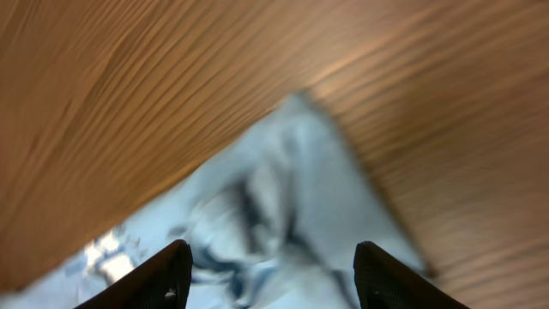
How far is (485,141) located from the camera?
0.570 feet

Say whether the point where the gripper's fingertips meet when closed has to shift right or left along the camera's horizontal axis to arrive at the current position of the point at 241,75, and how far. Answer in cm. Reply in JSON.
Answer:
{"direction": "left", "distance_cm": 2.3}

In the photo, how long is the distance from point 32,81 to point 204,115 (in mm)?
202

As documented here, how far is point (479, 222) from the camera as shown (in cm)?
18.7

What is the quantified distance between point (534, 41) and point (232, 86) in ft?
0.62

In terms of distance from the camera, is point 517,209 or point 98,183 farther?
point 98,183

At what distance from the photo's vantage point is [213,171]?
24.2cm

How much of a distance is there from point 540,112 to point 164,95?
26.3 cm

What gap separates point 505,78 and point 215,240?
0.25 m

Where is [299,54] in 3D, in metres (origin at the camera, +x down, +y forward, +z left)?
(-0.070, 0.196, -0.020)

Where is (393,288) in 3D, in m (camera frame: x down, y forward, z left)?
(0.033, 0.066, -0.029)

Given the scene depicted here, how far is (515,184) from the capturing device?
0.17m

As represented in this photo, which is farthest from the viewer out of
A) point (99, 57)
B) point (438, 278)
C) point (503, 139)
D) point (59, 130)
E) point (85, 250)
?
point (85, 250)

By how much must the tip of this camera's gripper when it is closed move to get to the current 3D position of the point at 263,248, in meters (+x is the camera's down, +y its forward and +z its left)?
(0.049, 0.151, 0.007)

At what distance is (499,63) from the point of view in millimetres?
162

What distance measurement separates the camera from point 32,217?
1.115 ft

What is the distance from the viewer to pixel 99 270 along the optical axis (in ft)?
1.06

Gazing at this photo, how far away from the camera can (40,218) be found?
335 mm

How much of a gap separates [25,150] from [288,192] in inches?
12.15

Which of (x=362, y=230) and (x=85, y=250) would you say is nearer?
(x=362, y=230)

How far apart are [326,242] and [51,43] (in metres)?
0.31

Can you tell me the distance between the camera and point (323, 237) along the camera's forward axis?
225mm

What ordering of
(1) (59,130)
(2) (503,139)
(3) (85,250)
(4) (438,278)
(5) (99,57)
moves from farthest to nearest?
(3) (85,250)
(1) (59,130)
(5) (99,57)
(4) (438,278)
(2) (503,139)

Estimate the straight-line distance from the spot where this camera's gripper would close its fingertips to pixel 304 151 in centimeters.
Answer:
12.6

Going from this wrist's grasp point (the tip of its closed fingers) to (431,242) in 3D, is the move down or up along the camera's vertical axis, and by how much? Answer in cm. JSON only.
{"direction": "down", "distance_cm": 3.0}

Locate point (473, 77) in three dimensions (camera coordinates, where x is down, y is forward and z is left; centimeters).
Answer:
(-4.6, 16.8, -12.3)
